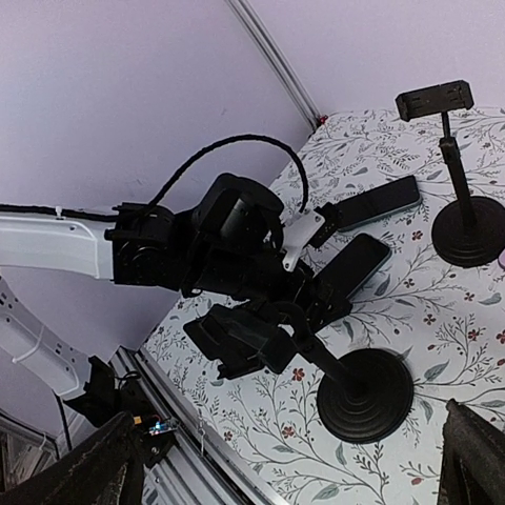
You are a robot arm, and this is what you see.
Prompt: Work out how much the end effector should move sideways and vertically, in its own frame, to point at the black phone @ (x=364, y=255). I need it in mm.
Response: right 110 millimetres / down 132 millimetres

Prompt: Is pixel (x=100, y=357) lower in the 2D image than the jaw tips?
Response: no

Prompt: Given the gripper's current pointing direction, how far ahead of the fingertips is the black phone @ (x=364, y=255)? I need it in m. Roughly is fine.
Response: 0.39 metres

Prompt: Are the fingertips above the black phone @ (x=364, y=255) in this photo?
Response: no

